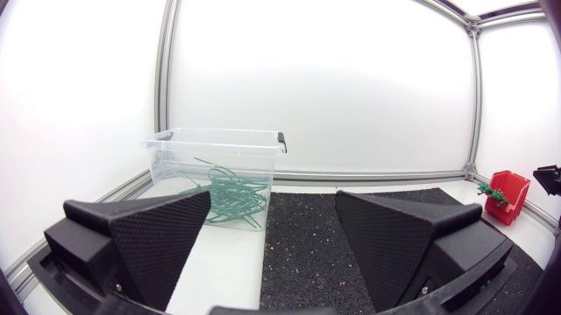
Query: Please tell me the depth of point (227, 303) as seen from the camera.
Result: 19.0cm
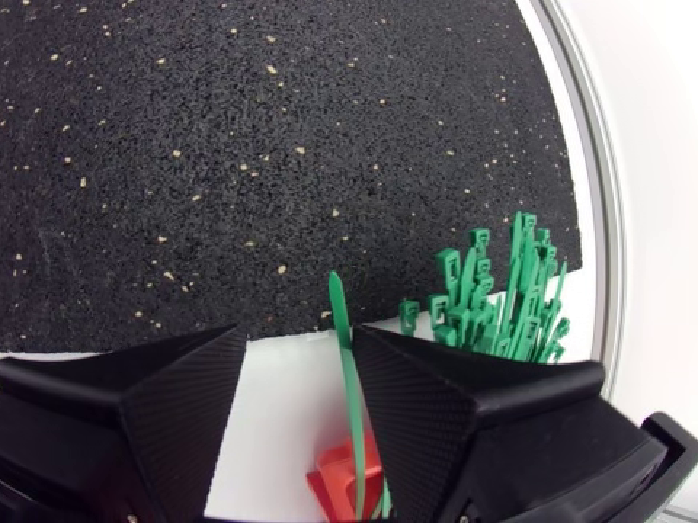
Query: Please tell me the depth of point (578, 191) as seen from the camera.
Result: 33.4cm
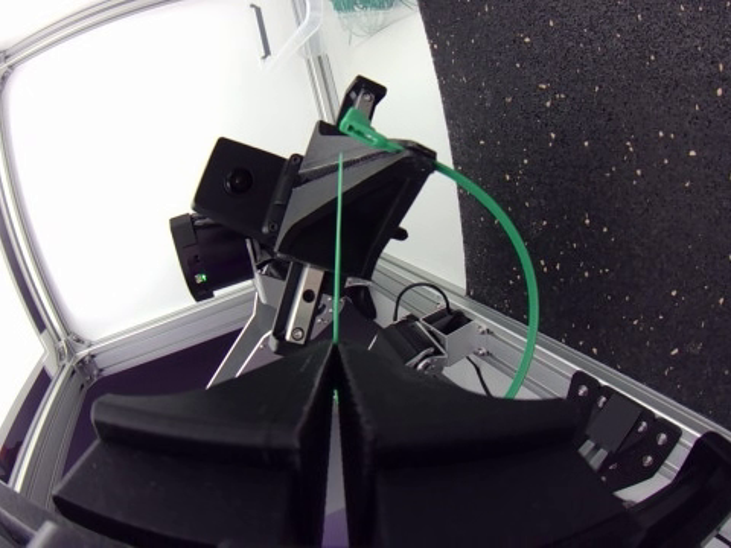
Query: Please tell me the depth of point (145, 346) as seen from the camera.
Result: 64.9cm
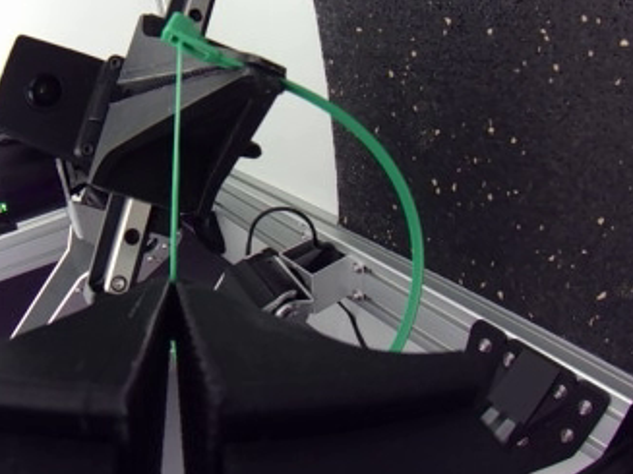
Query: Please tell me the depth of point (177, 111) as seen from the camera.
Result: 11.0cm
